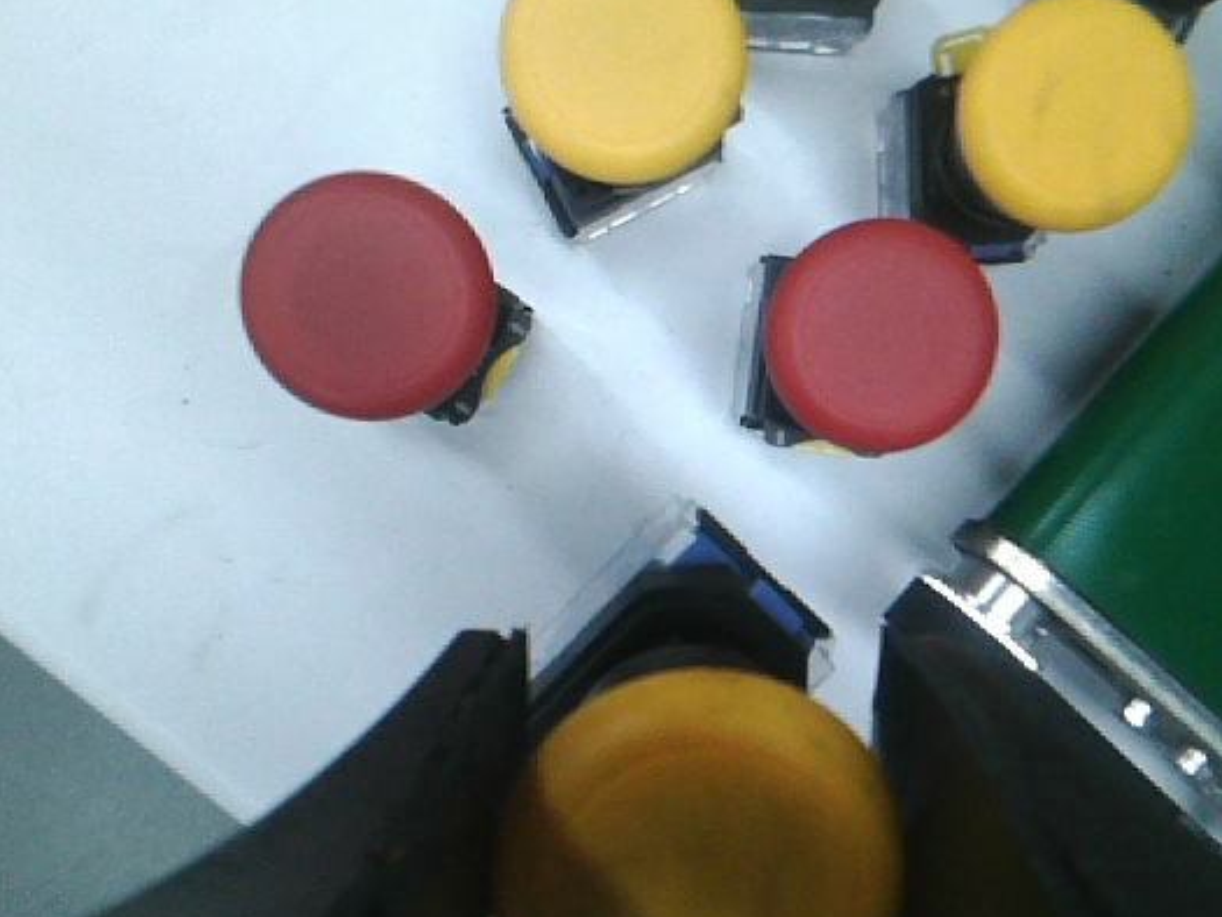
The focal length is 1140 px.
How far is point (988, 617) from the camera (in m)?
0.195
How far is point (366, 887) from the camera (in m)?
0.071
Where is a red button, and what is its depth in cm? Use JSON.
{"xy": [368, 285], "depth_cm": 17.8}
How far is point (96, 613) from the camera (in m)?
0.248
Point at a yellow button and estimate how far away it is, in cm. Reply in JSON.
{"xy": [622, 33], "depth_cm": 17.8}
